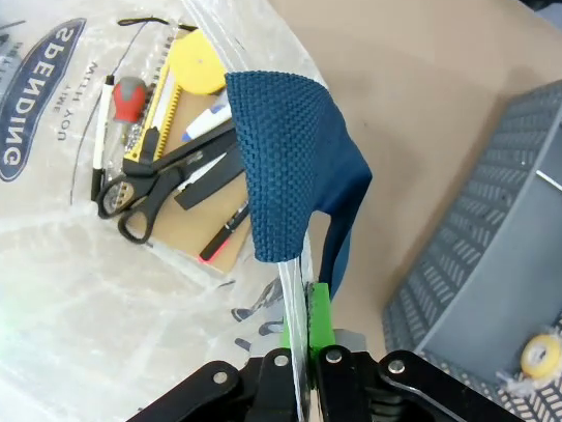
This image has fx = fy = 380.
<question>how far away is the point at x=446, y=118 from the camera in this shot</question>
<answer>0.313m.</answer>
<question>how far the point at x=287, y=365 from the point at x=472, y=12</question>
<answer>0.351m.</answer>
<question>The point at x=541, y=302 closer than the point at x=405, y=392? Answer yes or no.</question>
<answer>No.</answer>
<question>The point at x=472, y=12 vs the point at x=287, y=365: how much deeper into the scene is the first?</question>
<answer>0.191m.</answer>
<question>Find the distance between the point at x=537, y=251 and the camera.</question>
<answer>0.320m.</answer>
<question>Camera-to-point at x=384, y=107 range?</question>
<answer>0.319m.</answer>
